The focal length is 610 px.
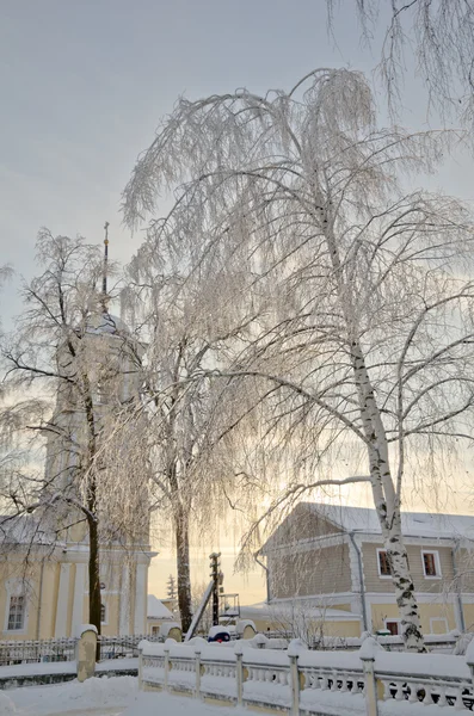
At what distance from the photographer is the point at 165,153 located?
24.4 ft

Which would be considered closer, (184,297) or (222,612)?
(184,297)

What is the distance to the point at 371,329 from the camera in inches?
252

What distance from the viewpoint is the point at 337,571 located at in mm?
25047

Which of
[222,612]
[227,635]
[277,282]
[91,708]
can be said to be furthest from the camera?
[222,612]

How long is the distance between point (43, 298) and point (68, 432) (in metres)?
4.18

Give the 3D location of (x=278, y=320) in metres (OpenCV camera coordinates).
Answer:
(0.50, -0.45, 7.37)

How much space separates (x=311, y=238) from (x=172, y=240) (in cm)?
170

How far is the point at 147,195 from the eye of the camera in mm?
7492

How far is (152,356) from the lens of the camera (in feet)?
23.8

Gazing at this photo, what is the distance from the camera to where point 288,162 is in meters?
7.87

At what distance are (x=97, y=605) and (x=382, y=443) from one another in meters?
13.5

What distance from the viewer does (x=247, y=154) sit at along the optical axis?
299 inches

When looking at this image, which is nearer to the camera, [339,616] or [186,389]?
[186,389]

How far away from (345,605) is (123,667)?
10267mm

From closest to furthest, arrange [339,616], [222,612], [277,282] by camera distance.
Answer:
[277,282] → [339,616] → [222,612]

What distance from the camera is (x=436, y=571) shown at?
26.4 metres

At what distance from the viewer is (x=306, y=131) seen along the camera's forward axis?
711 centimetres

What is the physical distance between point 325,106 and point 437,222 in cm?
187

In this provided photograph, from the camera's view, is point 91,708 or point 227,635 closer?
point 91,708

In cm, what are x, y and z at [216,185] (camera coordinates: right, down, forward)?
(-24, -202, 716)

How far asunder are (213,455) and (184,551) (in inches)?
407

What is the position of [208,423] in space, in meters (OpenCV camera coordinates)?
(-0.32, 0.73, 6.89)
